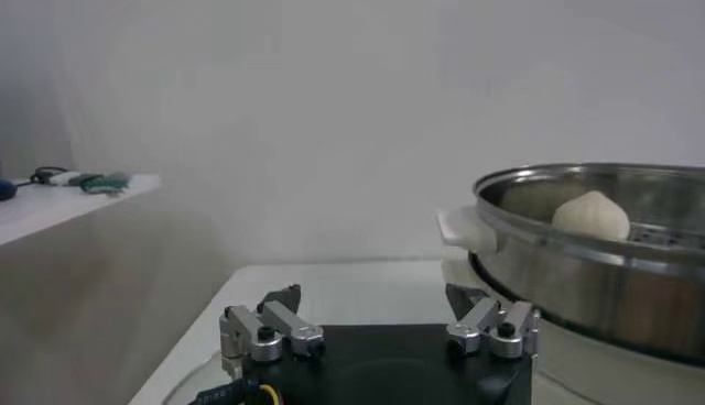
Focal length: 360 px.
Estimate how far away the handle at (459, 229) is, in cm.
31.8
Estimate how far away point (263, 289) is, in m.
0.64
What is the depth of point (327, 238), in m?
0.73
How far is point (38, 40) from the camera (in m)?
0.65
